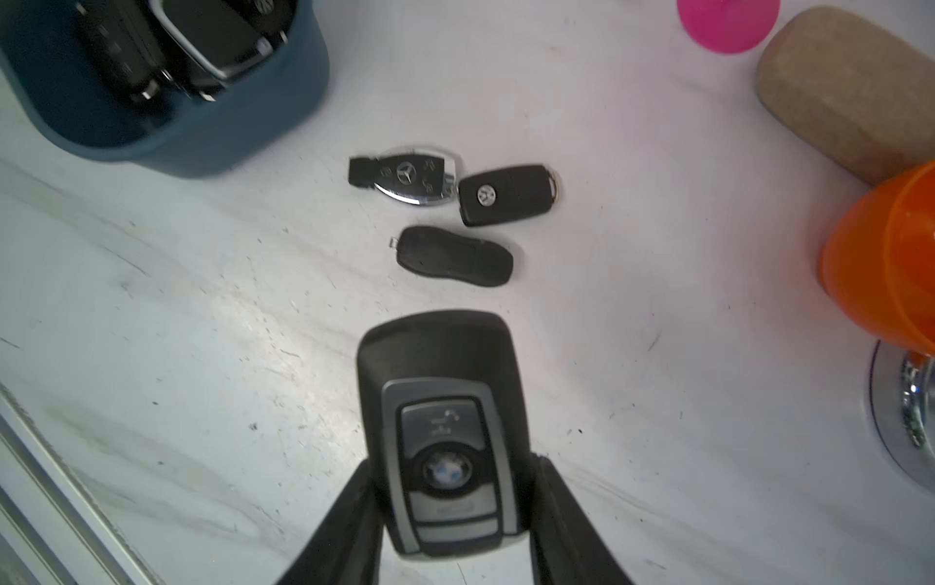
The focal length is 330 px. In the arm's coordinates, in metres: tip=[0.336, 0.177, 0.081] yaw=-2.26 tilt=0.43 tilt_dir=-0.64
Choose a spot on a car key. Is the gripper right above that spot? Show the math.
Car key: at (439, 405)
Going straight down, the gripper lands at: (458, 479)
Offset right in the picture ≈ -0.003 m
Offset up in the picture ≈ 0.029 m
Picture right, in the arm's axes = (cos(yaw), sin(yaw)) = (cos(-2.26), sin(-2.26)) = (-0.636, -0.772)
Picture up, in the arm's axes = (-sin(yaw), cos(yaw)) = (0.772, -0.636)
Move = offset right × picture right + offset up × picture up = -0.003 × (-0.636, -0.772) + 0.029 × (0.772, -0.636) = (0.024, -0.016) m
Goal = tip + move = (0.336, 0.177) + (0.024, -0.016) = (0.360, 0.161) m
Distance to move = √(0.024² + (-0.016)²) = 0.029 m
Lined up (within 0.02 m)? 0.029 ≥ 0.02, so no
